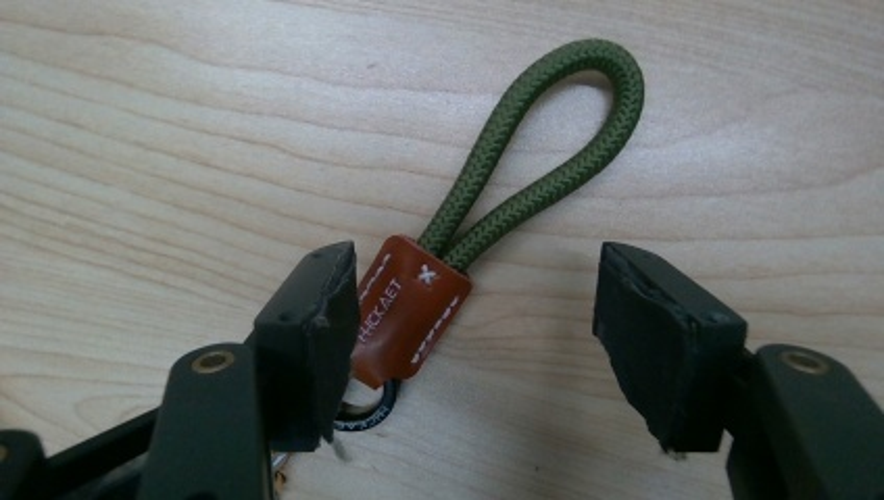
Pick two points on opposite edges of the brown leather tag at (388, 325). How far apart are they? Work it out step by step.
Actual span ≈ 3.7 cm
Edges: (357, 376), (432, 258)
Span in pixels = √((432 - 357)² + (376 - 258)²) = 140 px
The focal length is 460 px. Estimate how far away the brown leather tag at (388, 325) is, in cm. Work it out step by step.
Distance from the camera = focal length · actual span / span in pixels = 460 · 3.7 / 140 = 12.2 cm
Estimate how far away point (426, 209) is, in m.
0.122
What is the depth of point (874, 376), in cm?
11.1
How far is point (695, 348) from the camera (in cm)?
6.4
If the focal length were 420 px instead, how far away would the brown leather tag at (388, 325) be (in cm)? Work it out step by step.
Distance from the camera = focal length · actual span / span in pixels = 420 · 3.7 / 140 = 11.1 cm
